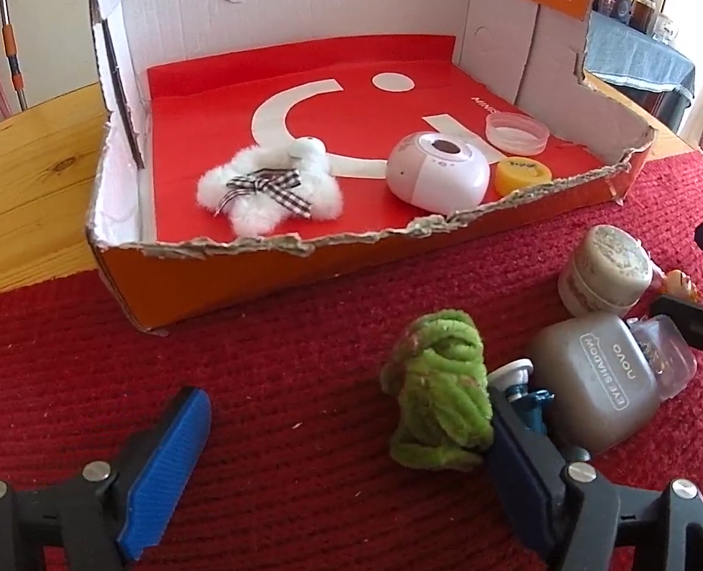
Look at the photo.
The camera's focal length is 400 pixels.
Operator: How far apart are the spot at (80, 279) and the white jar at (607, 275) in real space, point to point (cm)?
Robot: 21.3 cm
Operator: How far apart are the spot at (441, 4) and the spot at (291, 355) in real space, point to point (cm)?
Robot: 30.6 cm
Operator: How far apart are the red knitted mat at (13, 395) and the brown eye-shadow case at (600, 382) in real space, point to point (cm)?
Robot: 21.0 cm
